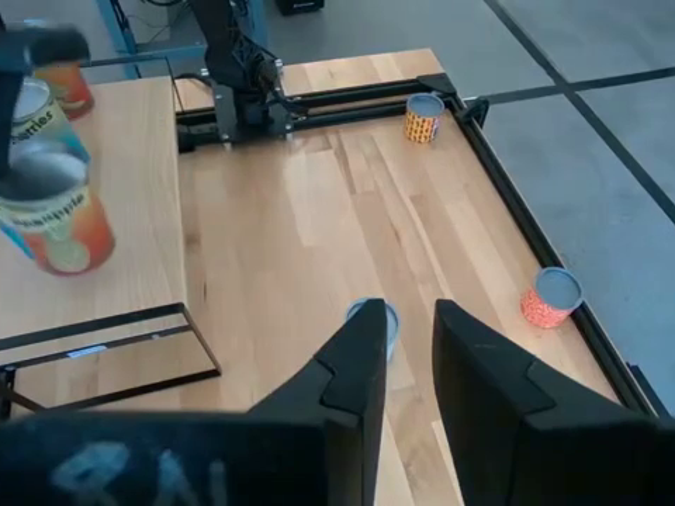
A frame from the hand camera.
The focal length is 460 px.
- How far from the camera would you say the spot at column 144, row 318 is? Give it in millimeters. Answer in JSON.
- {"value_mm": 417}
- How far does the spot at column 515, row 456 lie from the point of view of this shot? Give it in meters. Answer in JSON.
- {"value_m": 0.063}
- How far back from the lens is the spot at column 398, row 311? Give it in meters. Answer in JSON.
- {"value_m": 0.621}
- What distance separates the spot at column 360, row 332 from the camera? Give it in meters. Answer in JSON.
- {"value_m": 0.087}
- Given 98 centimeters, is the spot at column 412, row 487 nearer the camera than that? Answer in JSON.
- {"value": true}
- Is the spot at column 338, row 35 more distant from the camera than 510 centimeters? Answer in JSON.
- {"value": false}
